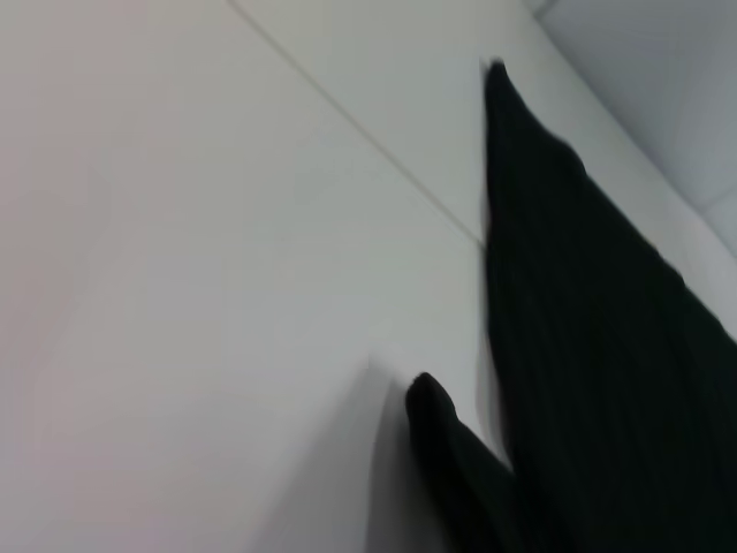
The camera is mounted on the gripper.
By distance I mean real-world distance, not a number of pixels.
Any idea how far point (270, 211) is from point (404, 73)?
8.9 inches.
For this image, determine the depth of point (168, 222).
9.1 inches.
distance point (496, 83) and point (339, 118)
10.6 inches.
Can you tell me whether point (404, 73) or point (270, 211) is closer to the camera?
Point (270, 211).
Could you estimate how far point (621, 187) is from the camera?
29.6 inches.
Looking at this photo, is point (339, 118) farther from the camera than point (265, 444)? (Y/N)
Y.
Find the depth of point (496, 83).
23.1 inches.
